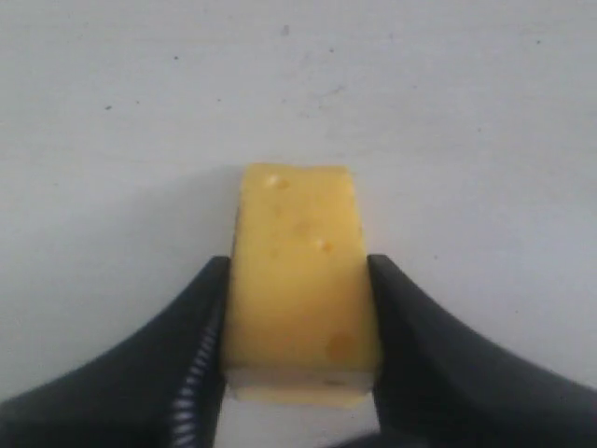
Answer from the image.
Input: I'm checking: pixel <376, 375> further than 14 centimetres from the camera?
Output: no
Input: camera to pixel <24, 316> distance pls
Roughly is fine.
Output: I'd say 16 centimetres.
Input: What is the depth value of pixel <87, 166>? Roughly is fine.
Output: The camera is 17 centimetres from pixel <87, 166>.
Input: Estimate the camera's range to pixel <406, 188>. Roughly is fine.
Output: The camera is 16 centimetres from pixel <406, 188>.
